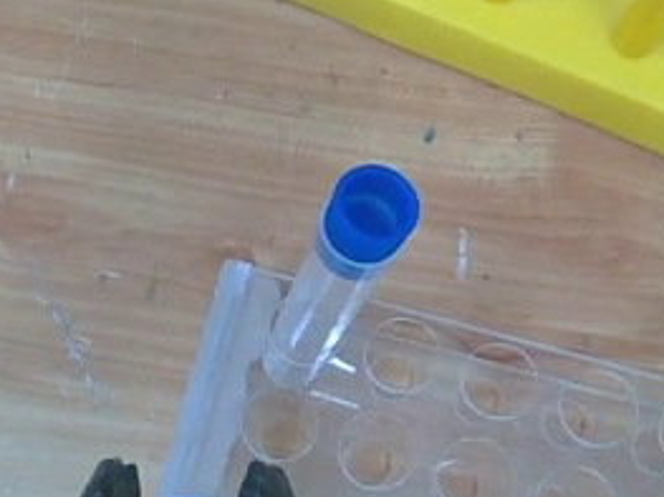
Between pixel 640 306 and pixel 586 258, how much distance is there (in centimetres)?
1.6

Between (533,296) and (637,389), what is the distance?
0.030m

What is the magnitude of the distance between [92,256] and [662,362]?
129 mm

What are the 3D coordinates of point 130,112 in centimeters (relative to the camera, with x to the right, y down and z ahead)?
(-4.8, -3.2, 25.8)

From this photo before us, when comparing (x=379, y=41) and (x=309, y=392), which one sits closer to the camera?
(x=309, y=392)

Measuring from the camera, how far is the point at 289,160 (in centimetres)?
25.4

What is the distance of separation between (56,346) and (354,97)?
0.090 metres

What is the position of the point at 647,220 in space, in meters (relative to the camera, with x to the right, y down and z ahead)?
(0.070, -0.006, 0.251)

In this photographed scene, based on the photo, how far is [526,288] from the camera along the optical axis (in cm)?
24.6

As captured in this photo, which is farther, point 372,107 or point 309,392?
point 372,107

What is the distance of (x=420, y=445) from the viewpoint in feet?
0.770

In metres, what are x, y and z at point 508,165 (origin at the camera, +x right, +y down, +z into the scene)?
(0.040, -0.018, 0.255)

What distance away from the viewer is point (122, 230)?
24.9cm

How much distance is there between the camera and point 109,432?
0.235m

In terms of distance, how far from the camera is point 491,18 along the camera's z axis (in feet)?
0.819

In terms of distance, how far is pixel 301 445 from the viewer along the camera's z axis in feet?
0.768

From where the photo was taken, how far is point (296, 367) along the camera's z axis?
23.5cm

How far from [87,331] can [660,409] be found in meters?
0.127

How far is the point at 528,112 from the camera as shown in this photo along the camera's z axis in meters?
0.258

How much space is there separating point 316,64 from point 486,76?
0.039 metres
